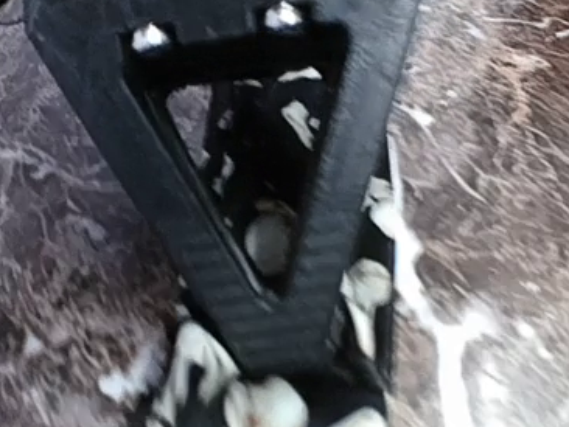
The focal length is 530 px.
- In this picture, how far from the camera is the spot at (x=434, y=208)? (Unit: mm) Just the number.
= 145
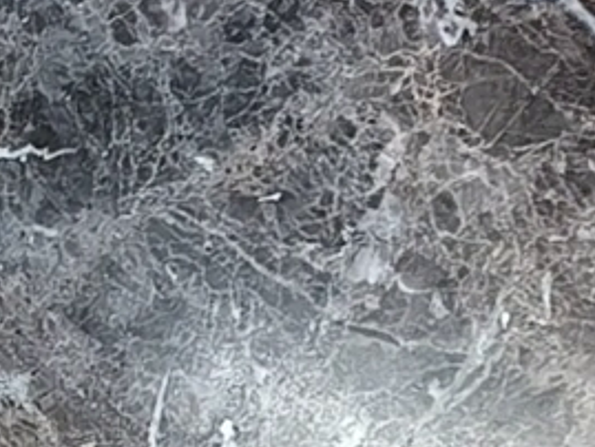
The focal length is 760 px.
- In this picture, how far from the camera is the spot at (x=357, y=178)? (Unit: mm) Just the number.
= 216
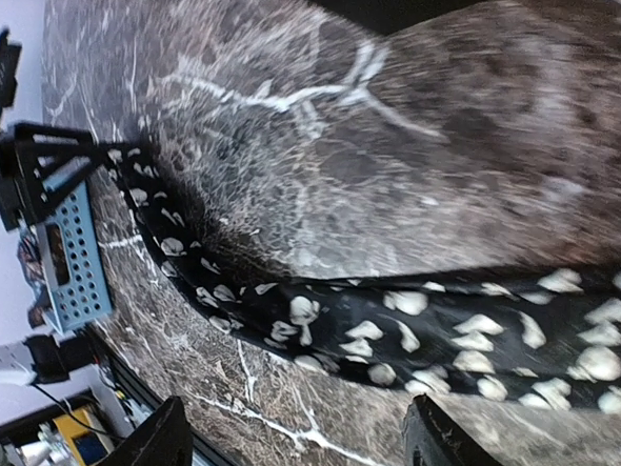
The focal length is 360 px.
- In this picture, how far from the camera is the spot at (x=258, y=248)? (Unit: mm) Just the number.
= 219
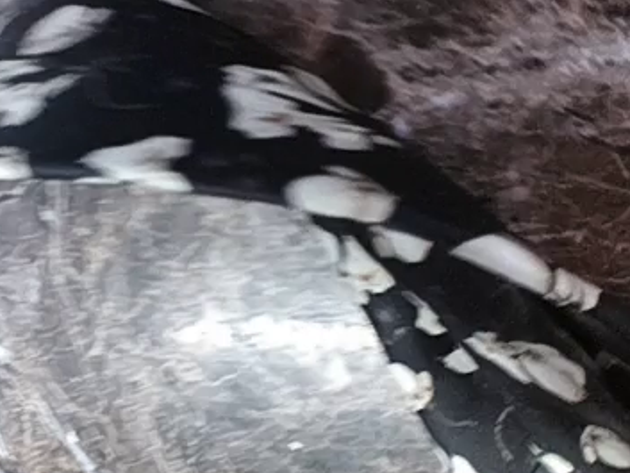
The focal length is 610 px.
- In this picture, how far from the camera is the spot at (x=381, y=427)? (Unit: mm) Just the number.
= 144
